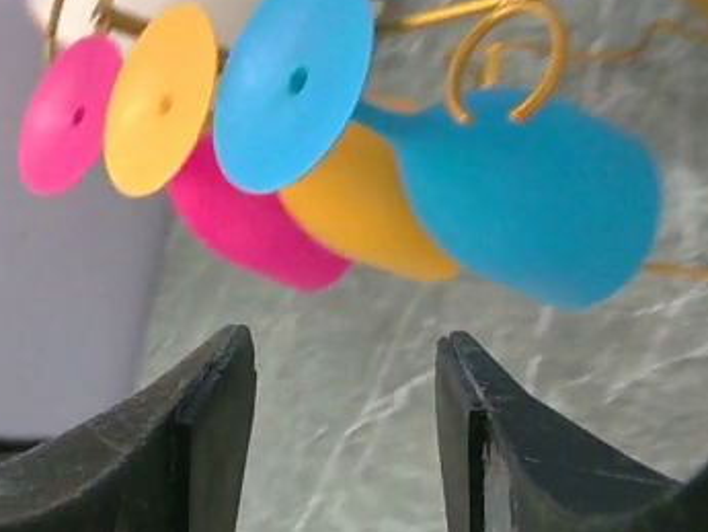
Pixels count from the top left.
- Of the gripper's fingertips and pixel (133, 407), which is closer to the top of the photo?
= the gripper's fingertips
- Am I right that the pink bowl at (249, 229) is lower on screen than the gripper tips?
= no
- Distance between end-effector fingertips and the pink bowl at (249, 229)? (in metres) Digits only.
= 0.269
